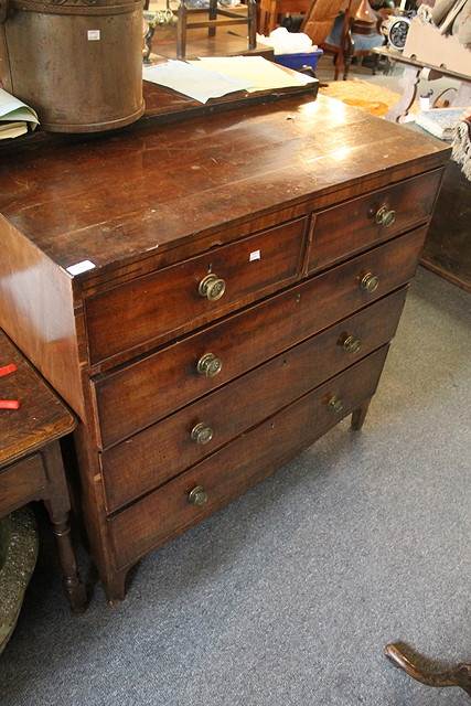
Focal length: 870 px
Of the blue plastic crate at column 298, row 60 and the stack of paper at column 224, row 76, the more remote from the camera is the blue plastic crate.
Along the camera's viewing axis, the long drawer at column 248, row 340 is 224.4 centimeters out.
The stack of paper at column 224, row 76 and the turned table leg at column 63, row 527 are 136.9 centimeters apart.
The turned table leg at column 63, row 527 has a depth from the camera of 225.3 centimeters.
